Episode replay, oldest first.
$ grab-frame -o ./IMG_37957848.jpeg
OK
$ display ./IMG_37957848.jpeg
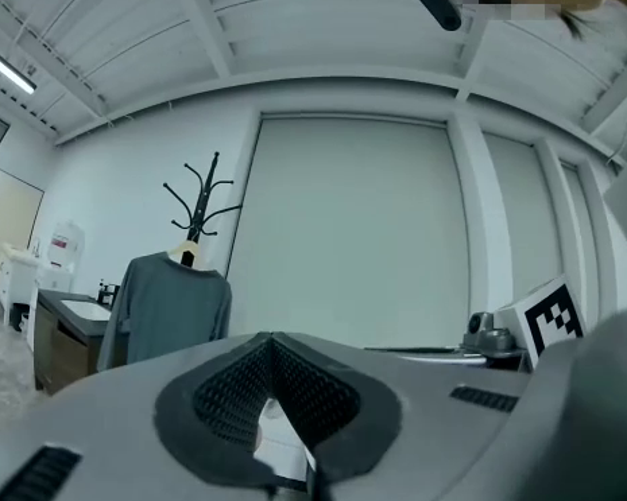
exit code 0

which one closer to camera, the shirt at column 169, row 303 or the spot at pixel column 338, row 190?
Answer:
the shirt at column 169, row 303
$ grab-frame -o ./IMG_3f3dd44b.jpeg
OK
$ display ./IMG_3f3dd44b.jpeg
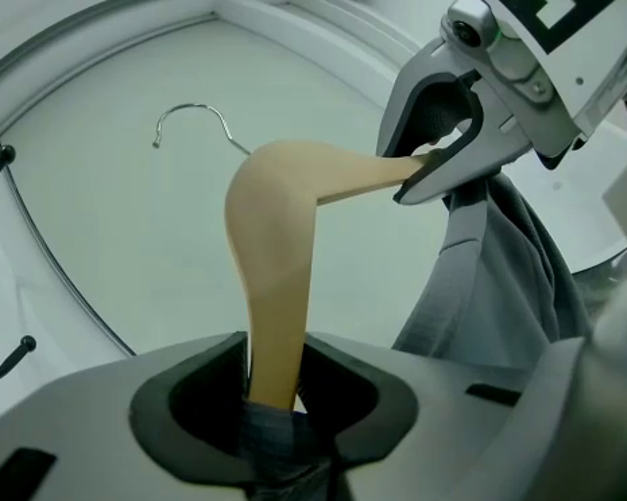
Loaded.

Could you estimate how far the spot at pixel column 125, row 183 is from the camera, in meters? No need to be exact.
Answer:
about 0.5 m
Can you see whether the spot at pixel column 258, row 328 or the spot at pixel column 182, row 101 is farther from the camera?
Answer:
the spot at pixel column 182, row 101
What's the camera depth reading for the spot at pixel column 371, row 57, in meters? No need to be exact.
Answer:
about 1.0 m
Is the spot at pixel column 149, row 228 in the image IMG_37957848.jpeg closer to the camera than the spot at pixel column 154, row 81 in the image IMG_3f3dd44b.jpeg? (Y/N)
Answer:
N
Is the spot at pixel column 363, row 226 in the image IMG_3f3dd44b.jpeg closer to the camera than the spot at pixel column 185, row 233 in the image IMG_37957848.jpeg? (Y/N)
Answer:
Y
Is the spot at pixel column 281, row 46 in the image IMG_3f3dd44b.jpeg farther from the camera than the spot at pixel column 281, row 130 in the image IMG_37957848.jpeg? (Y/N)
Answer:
N
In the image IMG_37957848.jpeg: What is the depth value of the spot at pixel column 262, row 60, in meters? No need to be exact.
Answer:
about 1.3 m
